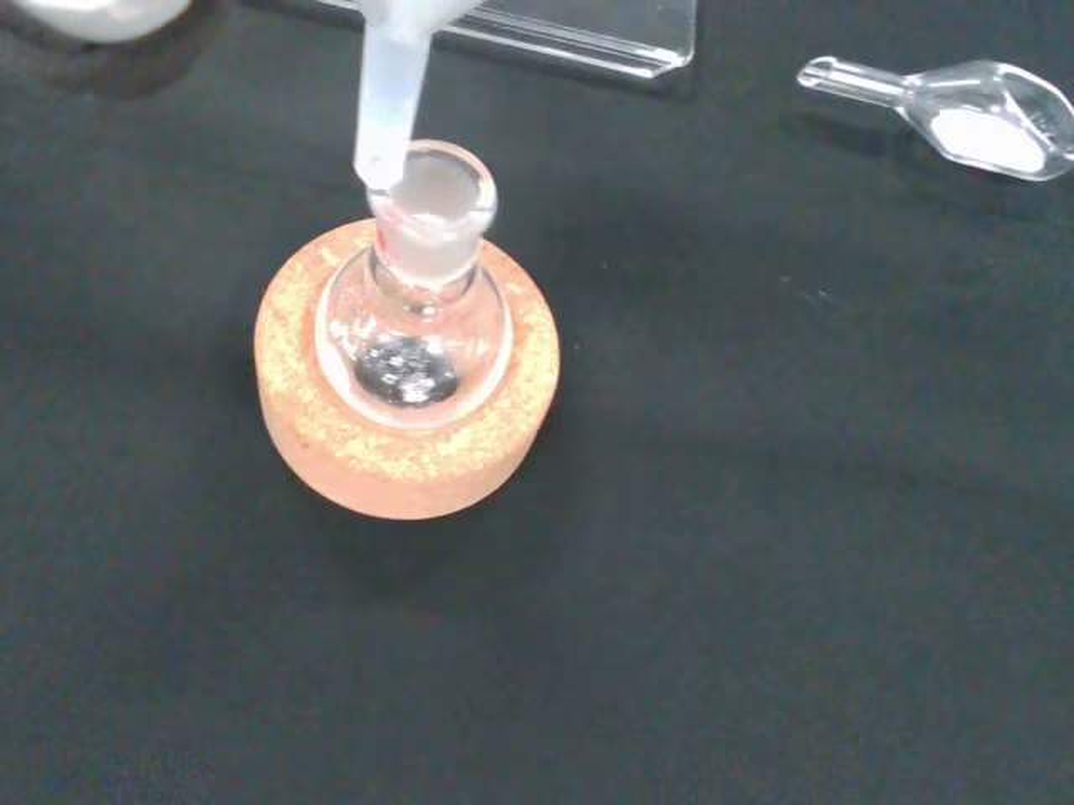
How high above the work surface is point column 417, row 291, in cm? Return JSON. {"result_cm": 5.9}
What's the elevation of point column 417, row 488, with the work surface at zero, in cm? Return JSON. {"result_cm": 2.3}
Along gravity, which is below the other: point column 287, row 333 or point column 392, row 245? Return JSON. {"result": "point column 287, row 333"}
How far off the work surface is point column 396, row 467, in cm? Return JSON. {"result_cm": 2.8}
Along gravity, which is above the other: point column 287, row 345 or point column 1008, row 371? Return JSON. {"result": "point column 287, row 345"}
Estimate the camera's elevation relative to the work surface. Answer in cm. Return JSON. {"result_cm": 26.5}
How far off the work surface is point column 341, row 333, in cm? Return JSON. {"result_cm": 3.8}
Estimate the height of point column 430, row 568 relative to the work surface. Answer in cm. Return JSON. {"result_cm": 0.0}
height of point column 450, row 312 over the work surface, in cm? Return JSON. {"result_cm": 5.0}
